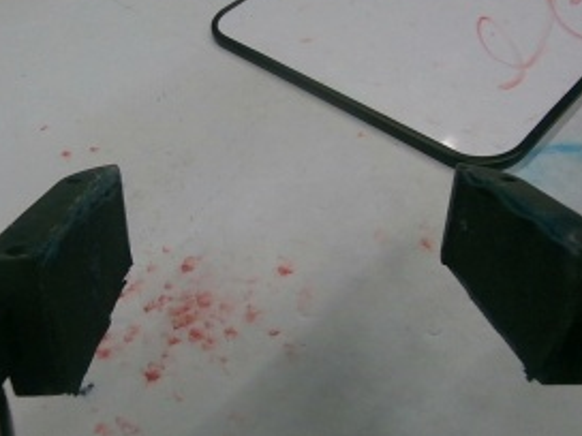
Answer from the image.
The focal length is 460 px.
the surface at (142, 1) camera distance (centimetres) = 25.7
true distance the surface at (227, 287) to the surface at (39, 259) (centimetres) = 8.1
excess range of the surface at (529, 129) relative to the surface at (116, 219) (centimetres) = 6.9
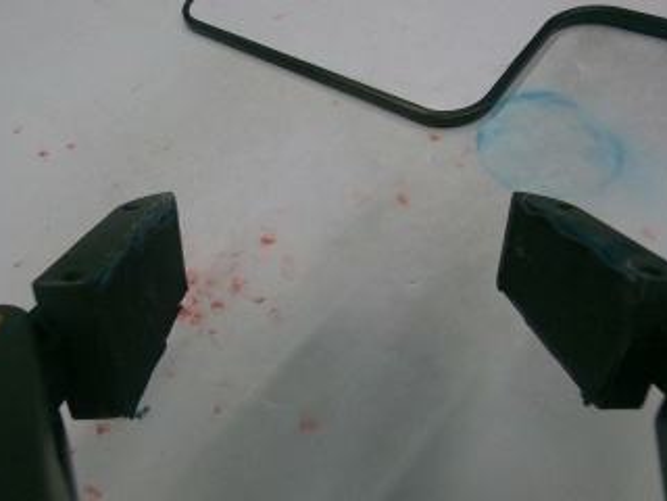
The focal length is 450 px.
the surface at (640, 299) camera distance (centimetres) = 7.0
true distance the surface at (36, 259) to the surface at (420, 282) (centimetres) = 12.8
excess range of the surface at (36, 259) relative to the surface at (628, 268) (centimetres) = 7.8
